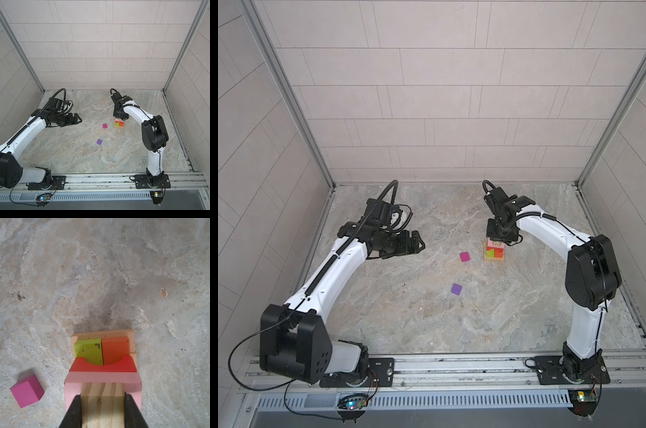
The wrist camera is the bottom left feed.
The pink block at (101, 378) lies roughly 17 mm from the fingertips.
